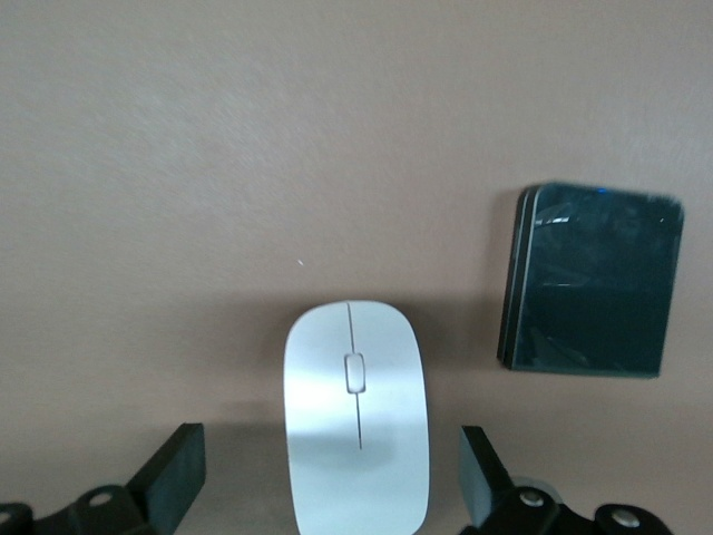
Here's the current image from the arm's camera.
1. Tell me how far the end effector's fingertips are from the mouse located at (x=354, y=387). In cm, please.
2.0 cm in a straight line.
